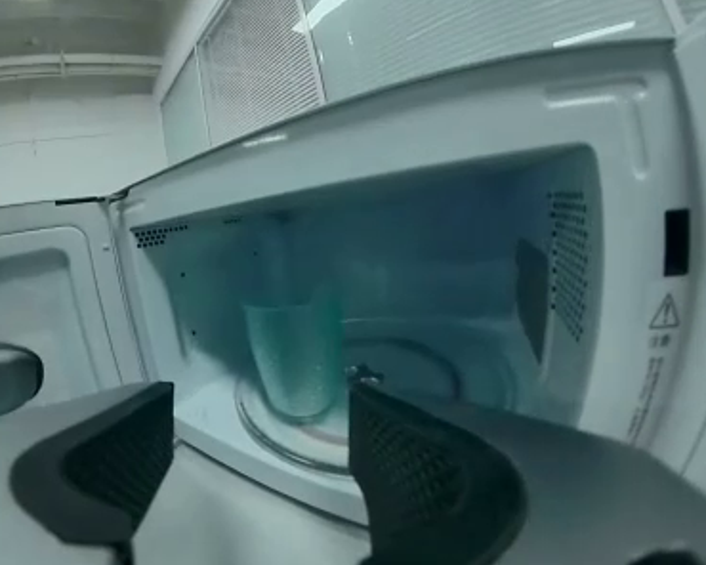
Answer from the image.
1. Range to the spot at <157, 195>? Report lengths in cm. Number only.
15.8
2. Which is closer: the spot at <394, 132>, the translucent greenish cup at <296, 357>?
spot at <394, 132>
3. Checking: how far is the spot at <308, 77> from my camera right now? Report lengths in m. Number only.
0.999
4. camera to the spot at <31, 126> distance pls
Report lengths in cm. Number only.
129.2
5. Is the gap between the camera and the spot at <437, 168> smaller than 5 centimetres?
Nope
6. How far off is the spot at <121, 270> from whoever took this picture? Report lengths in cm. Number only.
18.1
